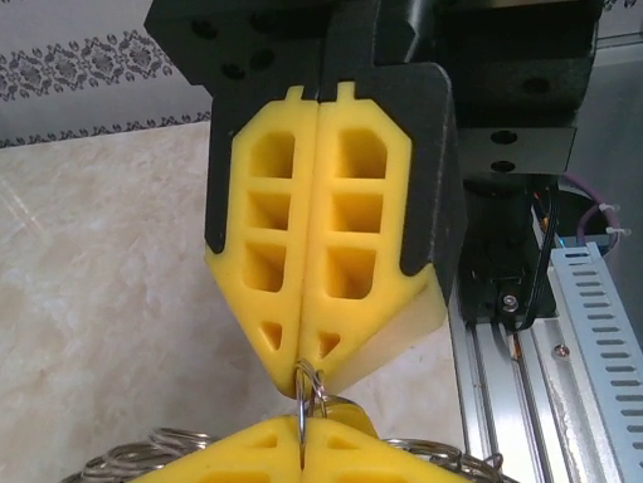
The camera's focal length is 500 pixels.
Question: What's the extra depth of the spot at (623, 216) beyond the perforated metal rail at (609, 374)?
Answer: Roughly 93 millimeters.

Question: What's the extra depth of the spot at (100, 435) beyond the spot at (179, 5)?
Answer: Roughly 258 millimeters.

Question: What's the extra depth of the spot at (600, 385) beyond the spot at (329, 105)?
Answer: Roughly 243 millimeters.

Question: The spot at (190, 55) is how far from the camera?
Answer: Roughly 129 millimeters from the viewpoint.

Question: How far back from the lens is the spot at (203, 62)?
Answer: Somewhere near 130 millimeters.

